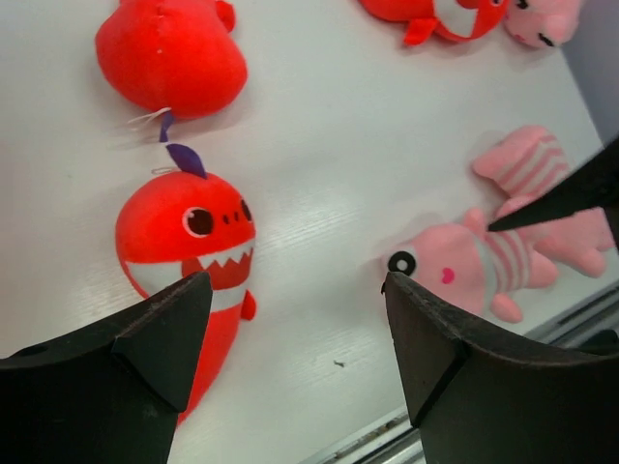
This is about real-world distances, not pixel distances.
range the spot at x=201, y=220 to the spot at x=555, y=90: 58 centimetres
foreground pick, the spot at x=81, y=15 vs the spot at x=555, y=90: the spot at x=81, y=15
which farther the spot at x=201, y=220 or the spot at x=455, y=346: the spot at x=201, y=220
depth at the spot at x=32, y=126: 35 centimetres
3D distance between the spot at x=600, y=365 and the spot at x=300, y=284: 36 centimetres
more distant: the spot at x=300, y=284 or the spot at x=600, y=365: the spot at x=300, y=284
